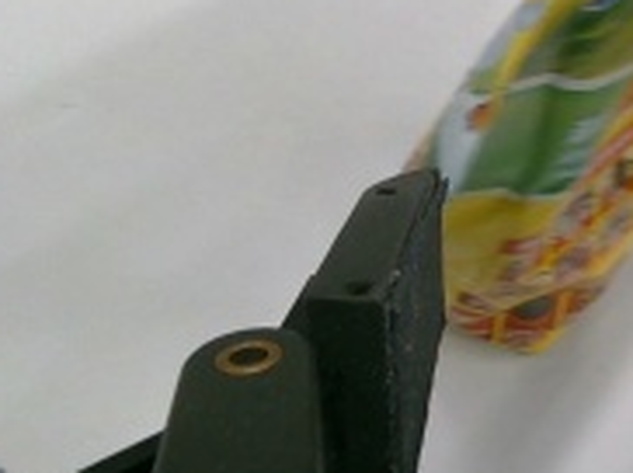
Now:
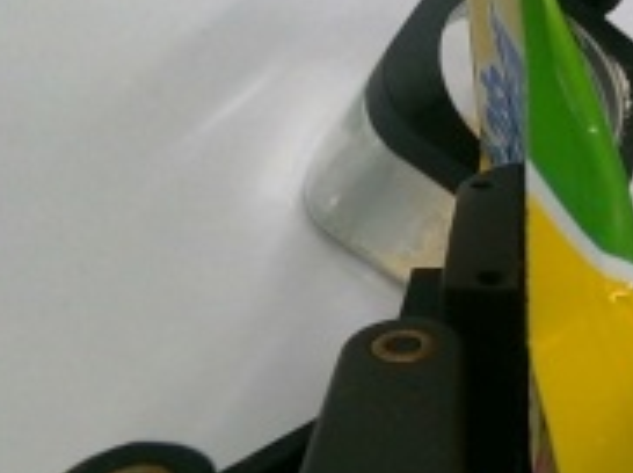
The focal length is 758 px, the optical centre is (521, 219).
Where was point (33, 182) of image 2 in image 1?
hidden
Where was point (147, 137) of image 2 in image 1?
hidden
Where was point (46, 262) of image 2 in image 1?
hidden
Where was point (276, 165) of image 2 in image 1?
out of view
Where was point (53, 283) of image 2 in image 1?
hidden
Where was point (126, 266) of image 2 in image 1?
out of view
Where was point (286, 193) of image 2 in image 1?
out of view
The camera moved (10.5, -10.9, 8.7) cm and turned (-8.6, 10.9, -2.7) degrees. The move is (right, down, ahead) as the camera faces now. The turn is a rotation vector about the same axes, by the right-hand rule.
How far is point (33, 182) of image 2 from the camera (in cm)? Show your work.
Same point in image 1: hidden, so can't triangulate
Estimated depth ≈ 20.8 cm
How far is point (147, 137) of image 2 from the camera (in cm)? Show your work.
Same point in image 1: hidden, so can't triangulate
Estimated depth ≈ 22.8 cm
